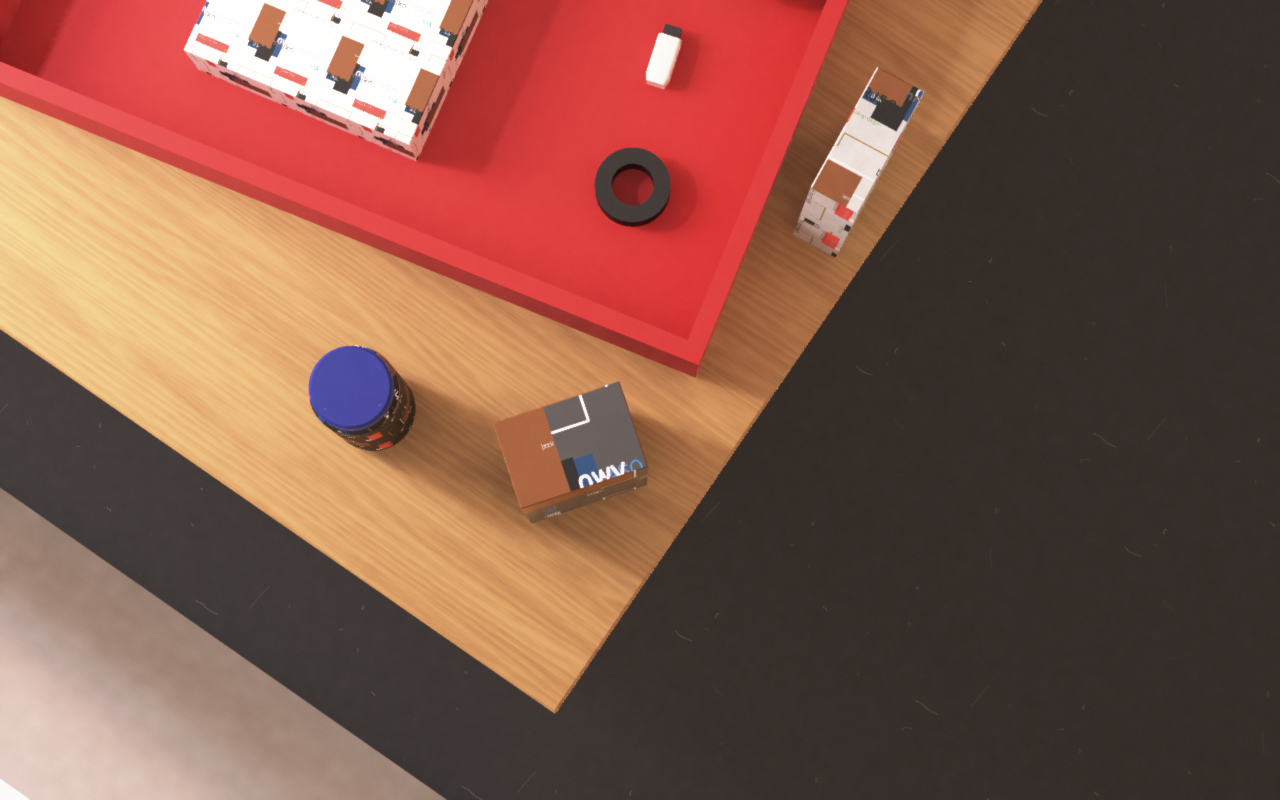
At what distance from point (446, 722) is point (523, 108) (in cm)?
96.3

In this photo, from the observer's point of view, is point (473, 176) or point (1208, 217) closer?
point (473, 176)

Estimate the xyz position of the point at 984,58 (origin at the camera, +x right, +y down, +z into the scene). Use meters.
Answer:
(0.263, -0.261, 1.701)

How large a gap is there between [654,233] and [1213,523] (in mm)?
1050

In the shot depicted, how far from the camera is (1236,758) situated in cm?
245.2

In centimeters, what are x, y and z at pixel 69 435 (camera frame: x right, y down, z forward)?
(-63.8, 4.0, 248.9)

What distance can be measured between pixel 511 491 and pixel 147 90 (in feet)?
1.357

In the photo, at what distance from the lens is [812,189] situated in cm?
151.8

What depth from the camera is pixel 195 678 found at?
2.053m

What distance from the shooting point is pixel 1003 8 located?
1.706 metres

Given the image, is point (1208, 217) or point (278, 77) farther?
point (1208, 217)

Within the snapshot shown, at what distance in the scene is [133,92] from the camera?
169.3cm

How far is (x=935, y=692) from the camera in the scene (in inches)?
96.80

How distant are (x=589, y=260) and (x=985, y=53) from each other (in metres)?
0.343

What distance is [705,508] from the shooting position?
2.481 meters

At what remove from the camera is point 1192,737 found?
2.454 metres
